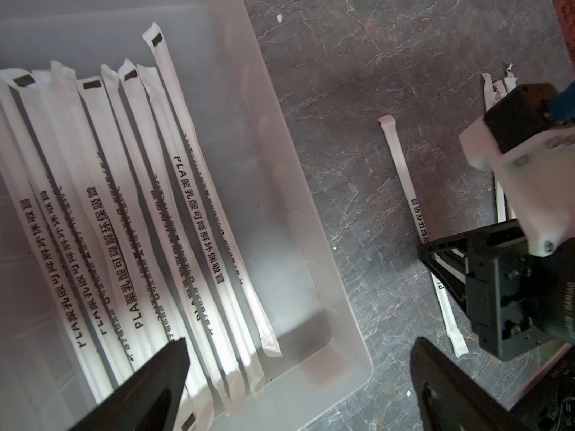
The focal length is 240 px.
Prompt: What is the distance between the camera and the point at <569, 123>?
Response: Along the camera's viewing axis, the point at <569, 123> is 13.4 cm out.

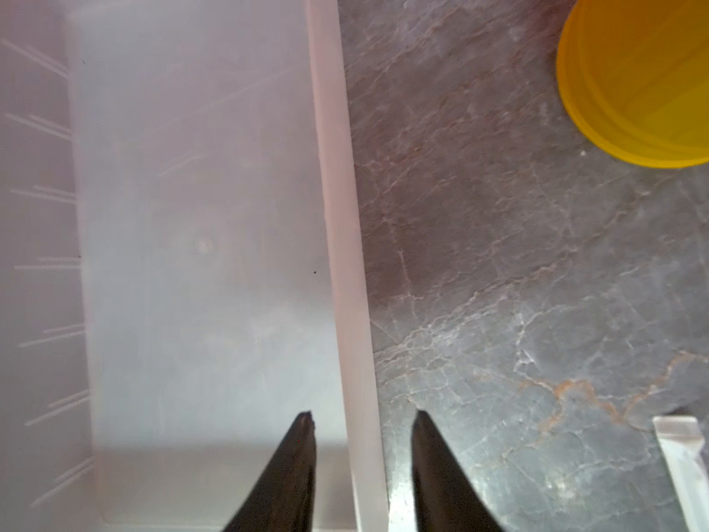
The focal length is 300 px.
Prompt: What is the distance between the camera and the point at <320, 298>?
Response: Along the camera's viewing axis, the point at <320, 298> is 15.9 cm out.

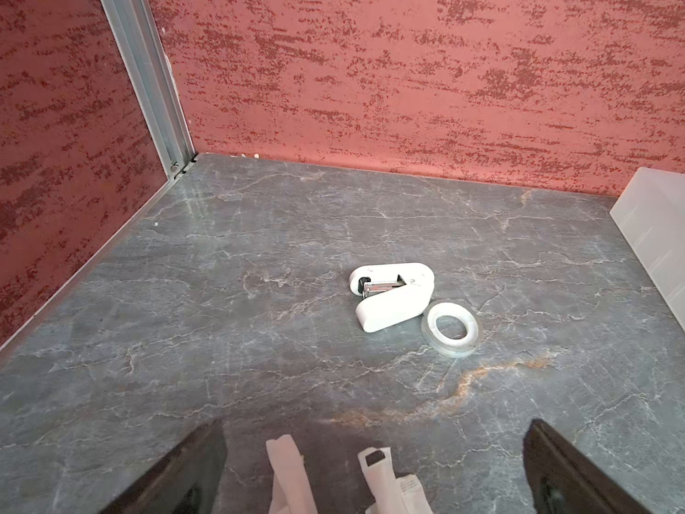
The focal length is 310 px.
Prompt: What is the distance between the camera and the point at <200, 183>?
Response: Along the camera's viewing axis, the point at <200, 183> is 38.0 cm out.

